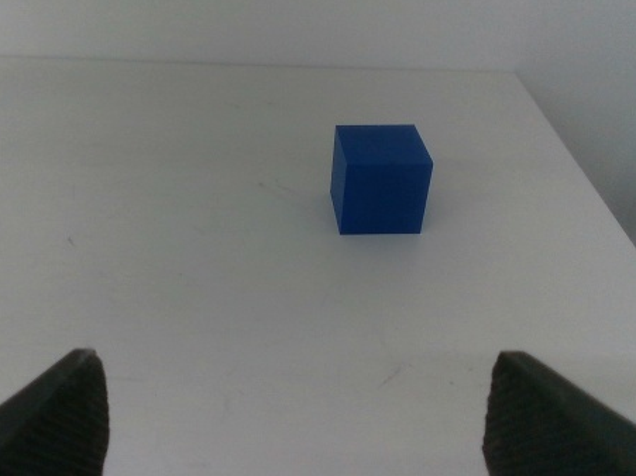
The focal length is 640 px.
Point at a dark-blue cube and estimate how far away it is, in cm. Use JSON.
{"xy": [381, 178], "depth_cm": 37.5}
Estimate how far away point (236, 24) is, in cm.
60.5
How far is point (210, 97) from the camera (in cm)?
56.5
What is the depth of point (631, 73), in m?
0.61
